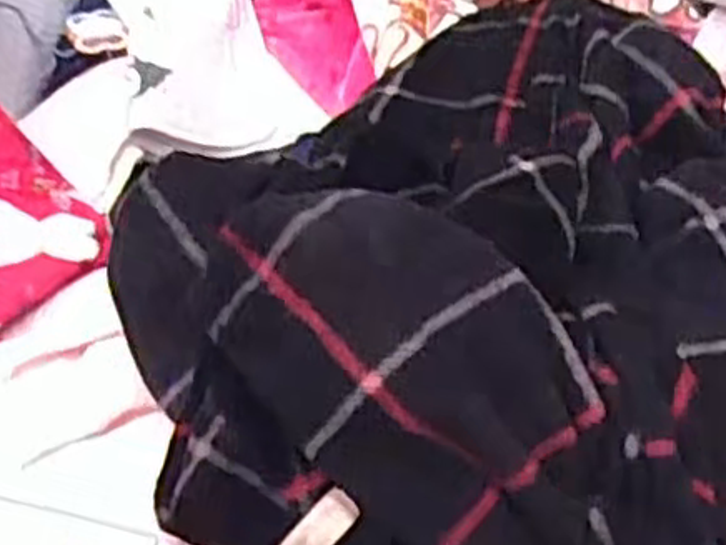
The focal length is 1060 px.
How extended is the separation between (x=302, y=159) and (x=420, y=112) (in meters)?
0.163

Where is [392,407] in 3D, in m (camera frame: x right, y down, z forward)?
(0.015, 0.067, 0.523)

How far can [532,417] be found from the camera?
1.819 feet

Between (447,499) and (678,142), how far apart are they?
351mm

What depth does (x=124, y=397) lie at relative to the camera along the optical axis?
2.407 feet

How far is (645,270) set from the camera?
0.648m

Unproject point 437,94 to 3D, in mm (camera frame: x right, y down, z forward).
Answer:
(60, -142, 845)

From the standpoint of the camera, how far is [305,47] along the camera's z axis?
47.49 inches

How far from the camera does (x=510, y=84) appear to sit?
82.9cm

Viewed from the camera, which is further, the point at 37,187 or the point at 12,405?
the point at 37,187

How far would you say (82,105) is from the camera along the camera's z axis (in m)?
1.164

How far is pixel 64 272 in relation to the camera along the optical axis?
3.424ft

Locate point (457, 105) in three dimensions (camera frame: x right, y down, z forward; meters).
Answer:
(0.076, -0.133, 0.843)

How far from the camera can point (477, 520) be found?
1.767ft

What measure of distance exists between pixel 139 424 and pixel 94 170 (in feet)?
1.664

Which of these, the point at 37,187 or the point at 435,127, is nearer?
the point at 435,127

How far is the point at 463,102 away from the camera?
843 millimetres

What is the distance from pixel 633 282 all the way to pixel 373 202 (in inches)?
6.78

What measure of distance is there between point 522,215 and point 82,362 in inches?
13.90

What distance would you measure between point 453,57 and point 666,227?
0.845ft

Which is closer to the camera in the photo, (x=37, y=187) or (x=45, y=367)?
(x=45, y=367)
